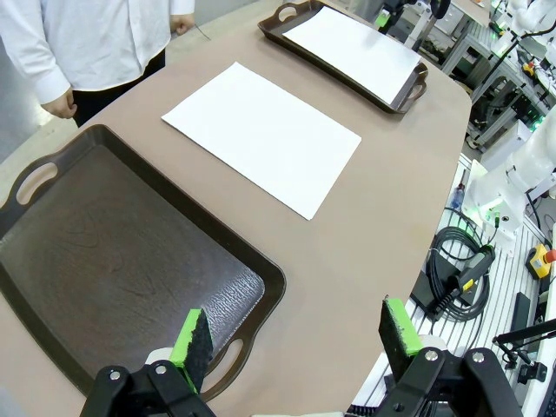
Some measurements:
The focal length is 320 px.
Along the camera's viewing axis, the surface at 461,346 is 23.0 inches out.
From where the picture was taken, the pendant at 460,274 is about 24.7 inches away.
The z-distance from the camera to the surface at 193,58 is 22.4 inches.
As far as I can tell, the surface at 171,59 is 72.0 inches from the camera.
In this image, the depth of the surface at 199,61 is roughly 22.4 inches.
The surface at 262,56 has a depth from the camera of 24.2 inches.
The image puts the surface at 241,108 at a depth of 21.1 inches.
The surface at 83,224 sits 15.1 inches from the camera.
